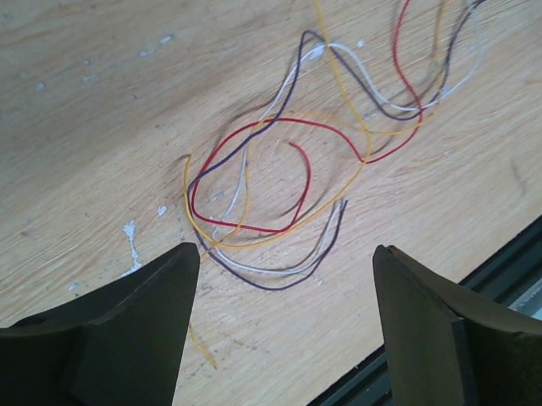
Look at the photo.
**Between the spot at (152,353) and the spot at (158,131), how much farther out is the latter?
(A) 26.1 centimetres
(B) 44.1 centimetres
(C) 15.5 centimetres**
(C)

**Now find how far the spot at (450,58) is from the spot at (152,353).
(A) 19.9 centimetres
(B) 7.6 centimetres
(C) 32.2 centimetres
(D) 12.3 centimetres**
(C)

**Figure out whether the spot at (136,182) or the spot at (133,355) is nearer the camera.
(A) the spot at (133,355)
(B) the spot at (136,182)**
(A)

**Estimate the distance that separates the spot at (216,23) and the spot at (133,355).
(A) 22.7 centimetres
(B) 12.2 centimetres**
(A)

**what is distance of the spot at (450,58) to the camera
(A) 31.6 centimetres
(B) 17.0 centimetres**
(A)

